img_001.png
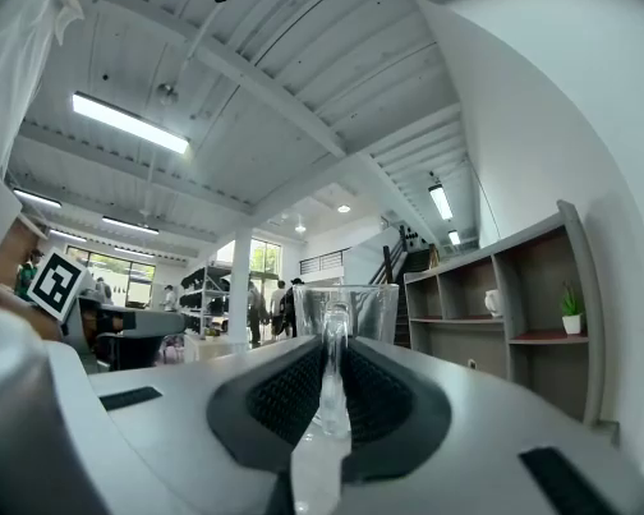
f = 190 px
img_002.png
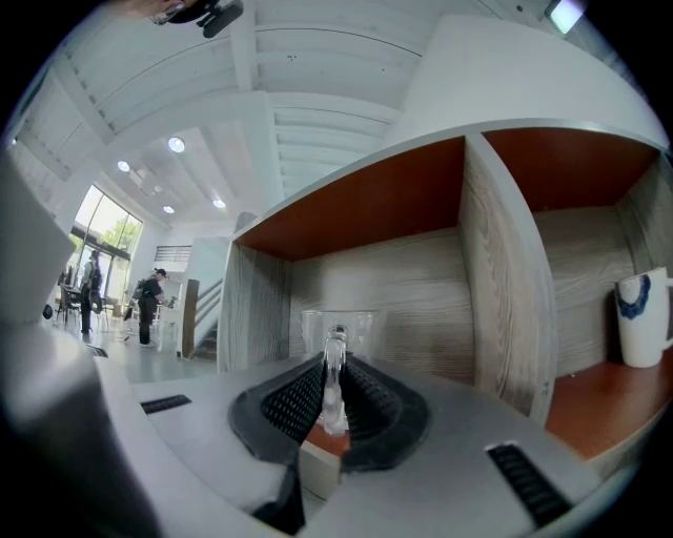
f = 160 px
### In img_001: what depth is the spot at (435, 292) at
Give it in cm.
99 centimetres

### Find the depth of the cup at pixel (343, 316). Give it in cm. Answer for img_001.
11 centimetres

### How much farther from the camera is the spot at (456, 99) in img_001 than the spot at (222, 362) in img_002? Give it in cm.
96 centimetres

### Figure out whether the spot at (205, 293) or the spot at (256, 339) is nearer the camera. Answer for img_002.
the spot at (256, 339)

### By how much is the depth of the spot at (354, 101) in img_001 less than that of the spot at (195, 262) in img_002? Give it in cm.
84 centimetres

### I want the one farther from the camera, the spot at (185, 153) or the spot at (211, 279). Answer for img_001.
the spot at (211, 279)

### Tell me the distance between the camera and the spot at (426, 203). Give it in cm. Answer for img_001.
322 centimetres

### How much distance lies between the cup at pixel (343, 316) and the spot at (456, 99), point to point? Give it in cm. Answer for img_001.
211 centimetres

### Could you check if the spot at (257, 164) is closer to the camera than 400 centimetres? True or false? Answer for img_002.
true

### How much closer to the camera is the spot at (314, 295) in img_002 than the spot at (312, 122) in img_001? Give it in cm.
129 centimetres

